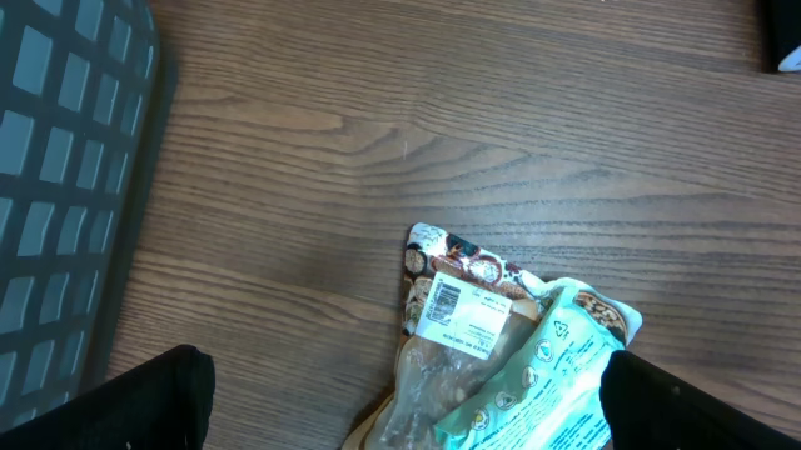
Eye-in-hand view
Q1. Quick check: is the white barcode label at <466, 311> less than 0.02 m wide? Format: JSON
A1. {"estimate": false}

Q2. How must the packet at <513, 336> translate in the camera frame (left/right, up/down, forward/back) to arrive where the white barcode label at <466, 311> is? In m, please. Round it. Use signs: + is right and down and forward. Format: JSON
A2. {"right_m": -0.03, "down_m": -0.02, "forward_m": 0.00}

